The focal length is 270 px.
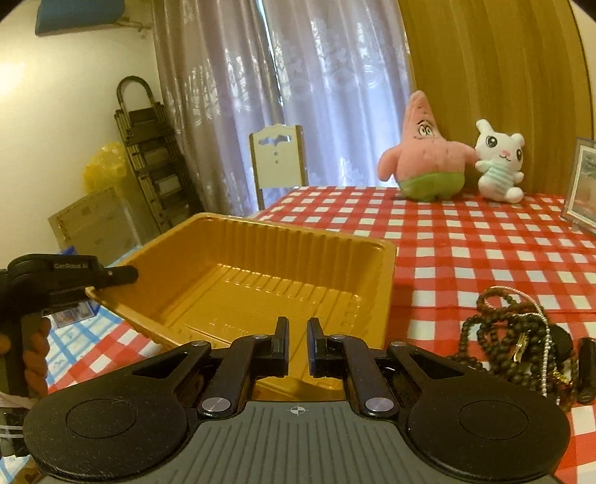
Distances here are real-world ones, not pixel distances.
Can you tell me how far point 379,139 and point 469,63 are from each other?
3.250 feet

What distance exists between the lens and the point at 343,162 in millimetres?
1528

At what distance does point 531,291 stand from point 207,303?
39.3 cm

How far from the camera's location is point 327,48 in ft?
3.984

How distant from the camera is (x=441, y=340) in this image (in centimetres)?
23.0

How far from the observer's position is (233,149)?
1776 millimetres

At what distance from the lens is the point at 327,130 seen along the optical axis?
4.819 ft

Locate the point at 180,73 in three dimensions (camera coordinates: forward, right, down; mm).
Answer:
(1655, -897, -1399)

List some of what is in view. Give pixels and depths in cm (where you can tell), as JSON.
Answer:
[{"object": "silver chain", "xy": [547, 342]}, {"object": "white bunny plush", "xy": [499, 164], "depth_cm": 44.3}, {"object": "pink star plush", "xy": [425, 160], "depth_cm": 49.2}, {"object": "gold plastic tray", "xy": [261, 276], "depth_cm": 35.7}, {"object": "white chair", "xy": [278, 160], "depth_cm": 158.8}, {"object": "red-checked table", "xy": [466, 242], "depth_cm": 37.2}]

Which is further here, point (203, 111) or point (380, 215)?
point (203, 111)

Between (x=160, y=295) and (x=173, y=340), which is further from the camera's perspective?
(x=160, y=295)

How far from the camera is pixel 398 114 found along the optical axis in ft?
4.127

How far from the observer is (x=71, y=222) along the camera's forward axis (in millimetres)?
1072

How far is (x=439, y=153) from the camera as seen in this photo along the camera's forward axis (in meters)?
0.481

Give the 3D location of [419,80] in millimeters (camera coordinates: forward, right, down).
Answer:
(507, 284, -411)

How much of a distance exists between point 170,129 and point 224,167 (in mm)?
687

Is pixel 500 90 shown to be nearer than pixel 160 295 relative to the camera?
No

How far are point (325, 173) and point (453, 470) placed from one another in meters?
1.662
